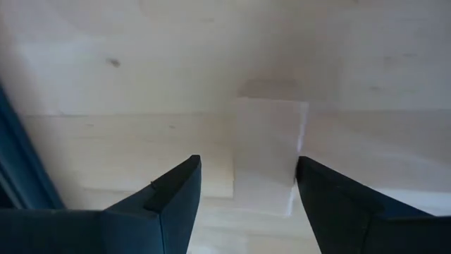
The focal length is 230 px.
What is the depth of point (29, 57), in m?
0.149
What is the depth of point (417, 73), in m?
0.103
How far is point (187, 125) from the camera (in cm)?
14.3
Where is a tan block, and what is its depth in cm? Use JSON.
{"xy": [266, 152], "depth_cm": 10.5}
